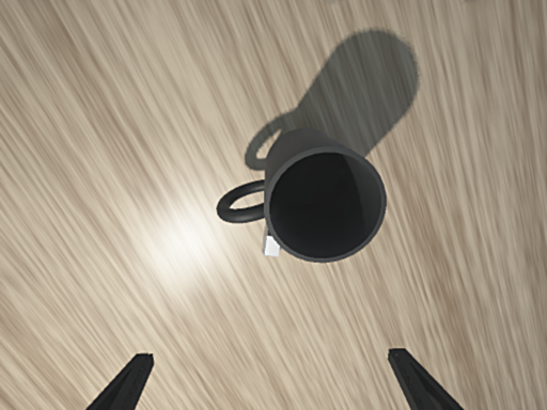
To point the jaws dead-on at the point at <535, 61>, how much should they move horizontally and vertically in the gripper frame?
0.221 m right and 0.105 m up should do it.
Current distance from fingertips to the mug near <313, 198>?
Around 0.206 m to the mug near <313, 198>.
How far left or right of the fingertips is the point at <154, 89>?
Close to 0.094 m left.
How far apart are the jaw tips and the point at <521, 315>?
Estimated at 0.374 m.
